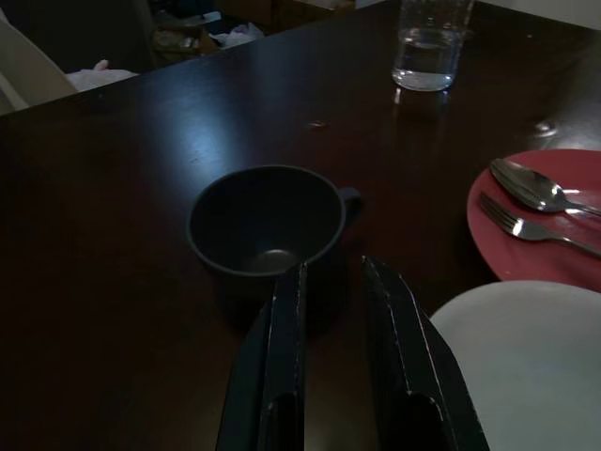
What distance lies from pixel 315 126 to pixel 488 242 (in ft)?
0.73

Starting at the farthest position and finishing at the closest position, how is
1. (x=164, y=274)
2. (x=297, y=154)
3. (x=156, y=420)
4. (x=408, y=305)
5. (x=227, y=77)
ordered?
1. (x=227, y=77)
2. (x=297, y=154)
3. (x=164, y=274)
4. (x=156, y=420)
5. (x=408, y=305)

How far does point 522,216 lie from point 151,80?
0.47 m

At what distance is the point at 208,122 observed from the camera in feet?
1.42

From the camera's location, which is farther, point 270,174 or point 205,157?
point 205,157

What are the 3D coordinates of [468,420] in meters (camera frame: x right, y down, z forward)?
(0.026, 0.031, 0.061)

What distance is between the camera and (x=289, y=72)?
514mm

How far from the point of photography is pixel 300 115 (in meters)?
0.44

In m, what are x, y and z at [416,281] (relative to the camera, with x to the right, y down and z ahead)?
(0.077, 0.039, 0.265)

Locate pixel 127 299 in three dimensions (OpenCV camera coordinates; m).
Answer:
(-0.122, 0.051, 0.264)

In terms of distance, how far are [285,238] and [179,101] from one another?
28.1 cm

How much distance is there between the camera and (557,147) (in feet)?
1.21

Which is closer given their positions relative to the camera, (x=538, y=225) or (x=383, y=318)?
(x=383, y=318)

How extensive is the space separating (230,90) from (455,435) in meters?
0.49

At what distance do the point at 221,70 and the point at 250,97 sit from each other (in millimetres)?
92

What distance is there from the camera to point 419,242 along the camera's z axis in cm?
29.1

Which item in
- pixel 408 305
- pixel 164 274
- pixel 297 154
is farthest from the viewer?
pixel 297 154

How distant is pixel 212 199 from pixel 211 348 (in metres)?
0.10

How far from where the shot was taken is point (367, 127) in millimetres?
415

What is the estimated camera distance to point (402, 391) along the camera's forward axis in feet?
0.22

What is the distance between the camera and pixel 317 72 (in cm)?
51.1

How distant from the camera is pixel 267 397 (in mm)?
65

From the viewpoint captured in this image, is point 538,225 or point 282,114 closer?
point 538,225
